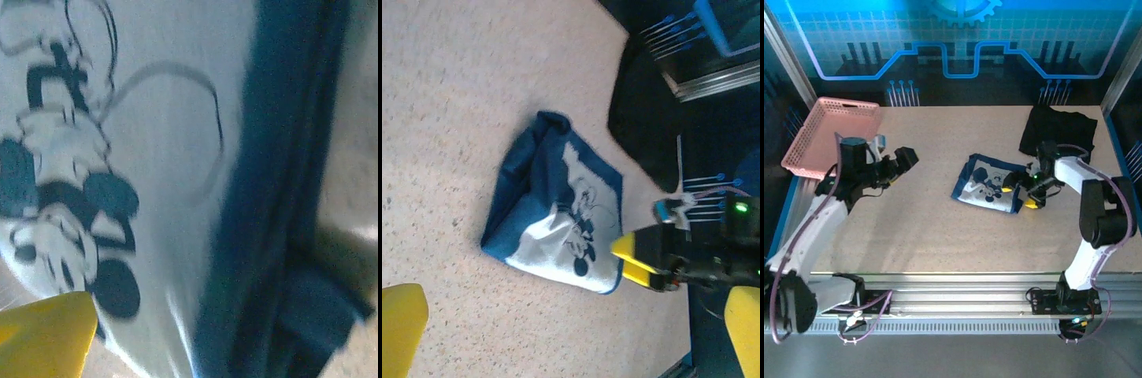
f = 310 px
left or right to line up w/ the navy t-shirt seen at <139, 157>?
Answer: left
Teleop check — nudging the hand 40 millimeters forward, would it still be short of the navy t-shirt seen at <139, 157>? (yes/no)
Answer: no
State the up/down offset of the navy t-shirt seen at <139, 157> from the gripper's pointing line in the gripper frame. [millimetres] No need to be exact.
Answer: up: 39 millimeters
